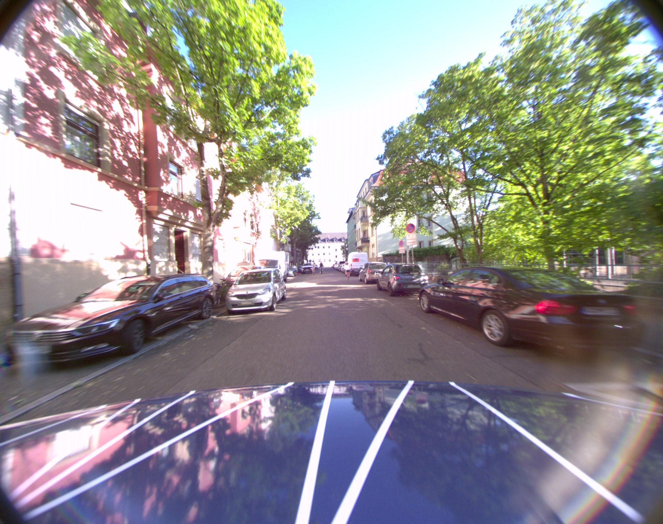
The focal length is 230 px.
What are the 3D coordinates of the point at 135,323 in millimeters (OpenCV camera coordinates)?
(-3872, 1151, 4569)

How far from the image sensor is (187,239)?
521 inches

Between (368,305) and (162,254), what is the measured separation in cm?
1013

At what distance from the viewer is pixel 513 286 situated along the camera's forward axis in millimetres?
4062

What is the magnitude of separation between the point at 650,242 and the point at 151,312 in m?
12.5

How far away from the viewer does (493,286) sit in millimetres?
4255

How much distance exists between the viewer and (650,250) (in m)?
6.37

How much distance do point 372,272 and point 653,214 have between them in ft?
38.5

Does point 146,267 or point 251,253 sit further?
point 251,253

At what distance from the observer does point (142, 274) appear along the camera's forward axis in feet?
31.9

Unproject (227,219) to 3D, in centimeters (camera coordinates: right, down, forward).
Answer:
(-474, -200, 1042)

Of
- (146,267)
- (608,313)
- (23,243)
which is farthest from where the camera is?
(146,267)

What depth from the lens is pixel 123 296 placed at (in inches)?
239

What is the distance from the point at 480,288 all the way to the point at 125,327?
7.05 metres

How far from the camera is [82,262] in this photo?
7.61 m

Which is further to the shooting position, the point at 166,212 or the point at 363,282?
the point at 363,282

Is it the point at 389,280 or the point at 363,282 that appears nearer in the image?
the point at 389,280

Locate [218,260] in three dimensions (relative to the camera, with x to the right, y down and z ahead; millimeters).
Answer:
(-8250, -265, 16767)

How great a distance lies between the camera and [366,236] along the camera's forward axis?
38876 millimetres

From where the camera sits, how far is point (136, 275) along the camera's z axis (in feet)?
31.1

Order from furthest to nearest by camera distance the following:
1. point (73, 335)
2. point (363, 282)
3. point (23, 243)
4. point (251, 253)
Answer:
1. point (251, 253)
2. point (363, 282)
3. point (23, 243)
4. point (73, 335)

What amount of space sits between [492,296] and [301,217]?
19.2m

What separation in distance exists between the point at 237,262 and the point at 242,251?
1633 mm
